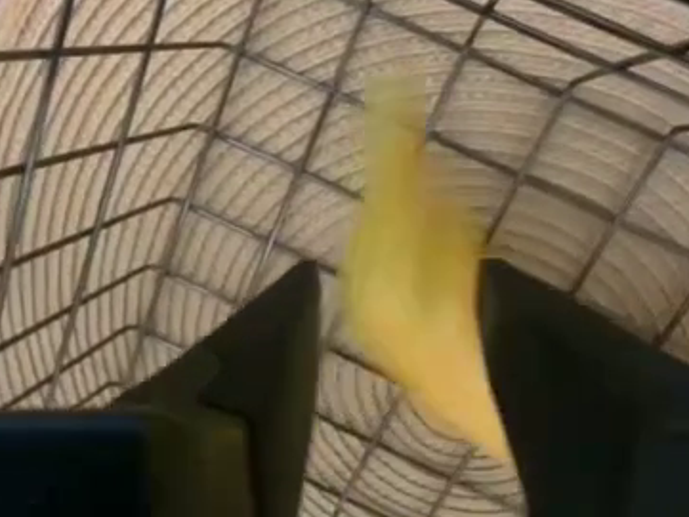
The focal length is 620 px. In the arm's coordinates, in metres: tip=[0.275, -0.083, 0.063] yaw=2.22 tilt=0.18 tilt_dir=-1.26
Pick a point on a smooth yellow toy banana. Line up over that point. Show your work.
Smooth yellow toy banana: pixel (417, 239)
Going straight down, the gripper lands at: (417, 182)
Error right in the picture: about 0.000 m
Error up in the picture: about -0.013 m
Picture right, in the arm's axes = (cos(yaw), sin(yaw)) = (cos(2.22), sin(2.22)) = (-0.605, 0.797)
Picture up, in the arm's axes = (-sin(yaw), cos(yaw)) = (-0.797, -0.605)
Move = error right * picture right + error up * picture up = 0.000 * (-0.605, 0.797) + (-0.013) * (-0.797, -0.605) = (0.010, 0.008) m
New position = tip + move = (0.275, -0.083) + (0.010, 0.008) = (0.285, -0.075) m
Length of the move = sqrt(0.010^2 + 0.008^2) = 0.013 m
Lined up before moving (within 0.02 m)? 0.013 < 0.02, so yes
